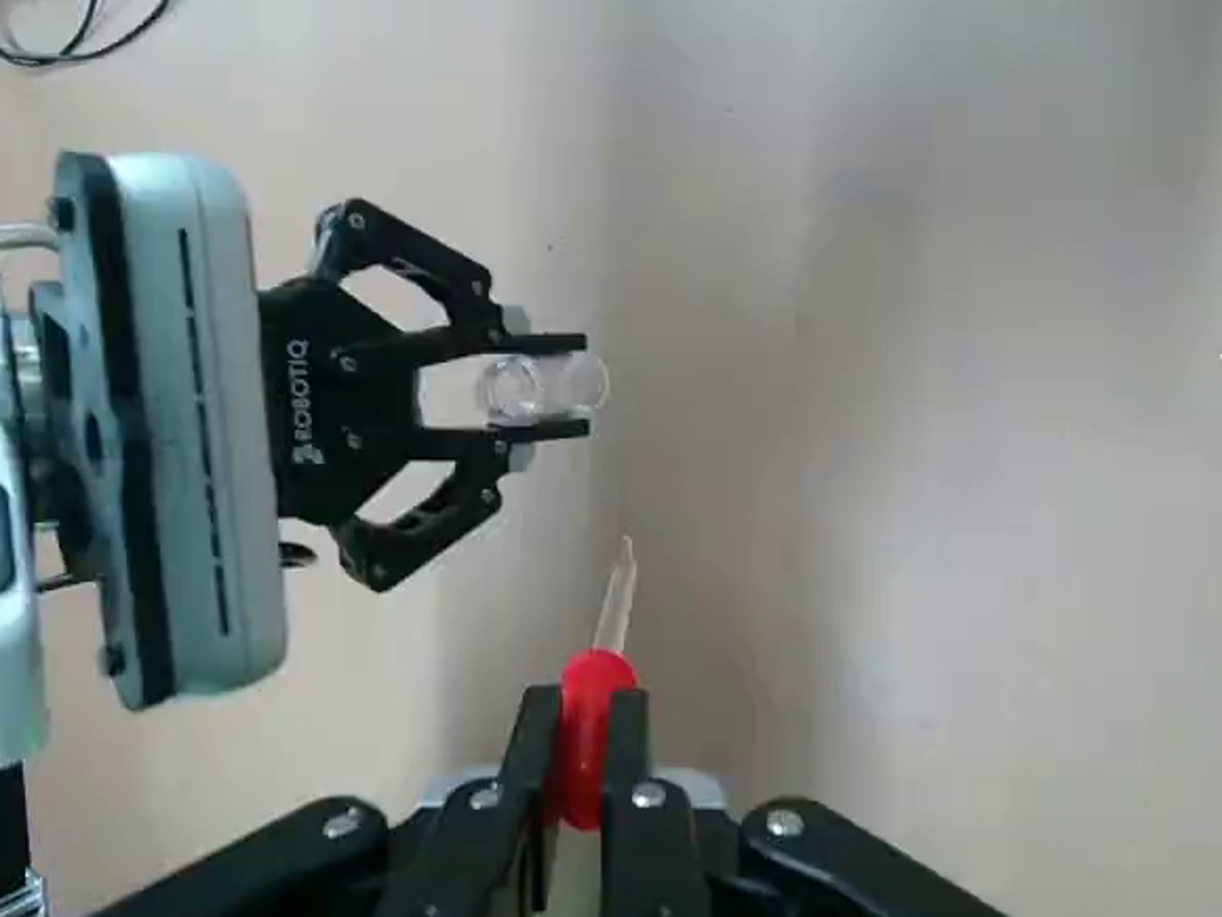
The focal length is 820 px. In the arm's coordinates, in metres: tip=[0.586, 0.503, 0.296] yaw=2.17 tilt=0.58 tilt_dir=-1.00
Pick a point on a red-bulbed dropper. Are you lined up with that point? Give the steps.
Red-bulbed dropper: pixel (595, 698)
Where the gripper would land: (947, 500)
Error right in the picture ≈ 0.003 m
Error up in the picture ≈ 0.009 m (measured in the arm's xy plane; from this camera angle, the point appears below the landing spot)
Picture right, in the arm's axes = (cos(yaw), sin(yaw)) = (cos(2.17), sin(2.17)) = (-0.564, 0.826)
Picture up, in the arm's axes = (-sin(yaw), cos(yaw)) = (-0.826, -0.564)
Move = error right · picture right + error up · picture up = 0.003 · (-0.564, 0.826) + 0.009 · (-0.826, -0.564) = (-0.009, -0.003) m
Goal = tip + move = (0.586, 0.503) + (-0.009, -0.003) = (0.577, 0.500) m
Length of the move = √((-0.009)² + (-0.003)²) = 0.009 m
Lined up (within 0.02 m)? 0.009 < 0.02, so yes
